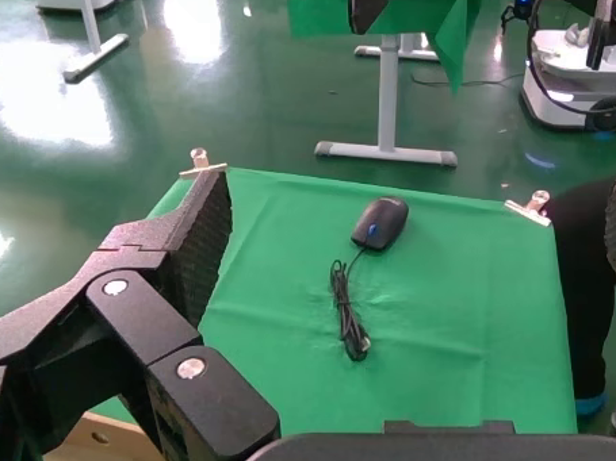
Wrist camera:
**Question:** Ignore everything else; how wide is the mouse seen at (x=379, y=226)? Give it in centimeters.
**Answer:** Close to 5.6 centimeters.

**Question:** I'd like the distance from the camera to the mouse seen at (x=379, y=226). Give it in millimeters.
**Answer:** The mouse seen at (x=379, y=226) sits about 751 millimeters away.

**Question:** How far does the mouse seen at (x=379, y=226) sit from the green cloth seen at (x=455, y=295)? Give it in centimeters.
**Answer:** About 13.1 centimeters, straight-line.

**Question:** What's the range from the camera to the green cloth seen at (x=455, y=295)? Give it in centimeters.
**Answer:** Its depth is about 69.1 centimeters.

